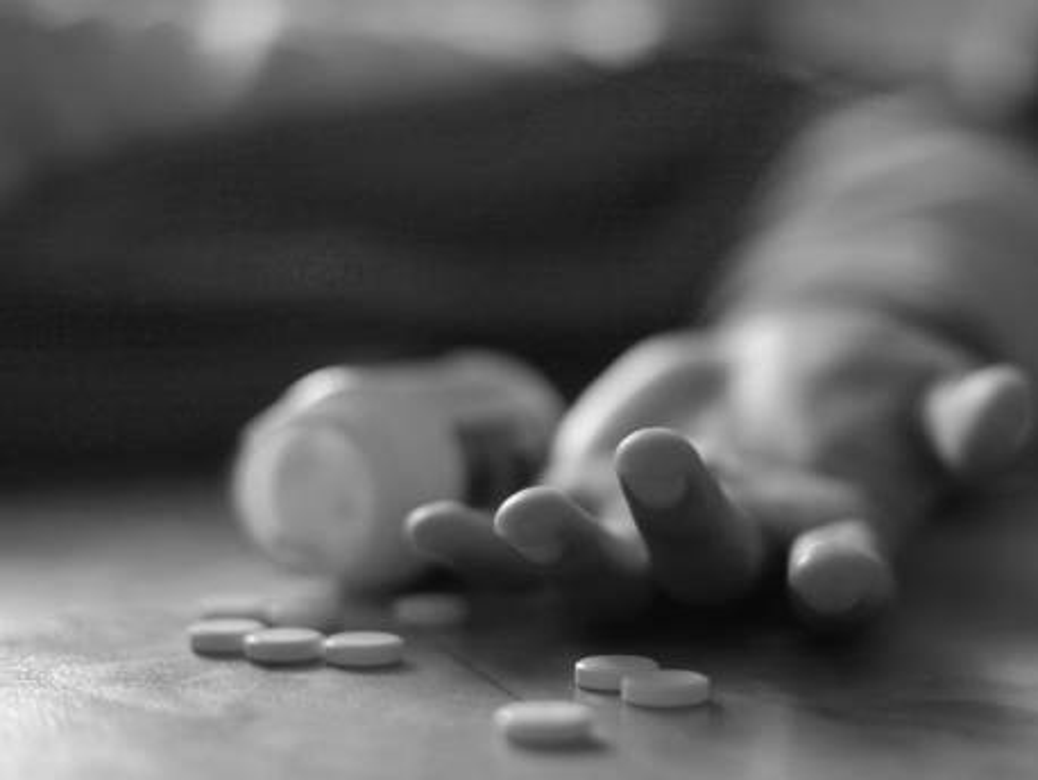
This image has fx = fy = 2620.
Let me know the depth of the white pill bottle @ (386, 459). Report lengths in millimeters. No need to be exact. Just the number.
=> 368
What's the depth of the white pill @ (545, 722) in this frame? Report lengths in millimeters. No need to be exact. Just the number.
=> 298
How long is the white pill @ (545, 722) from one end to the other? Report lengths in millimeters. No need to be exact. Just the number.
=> 11
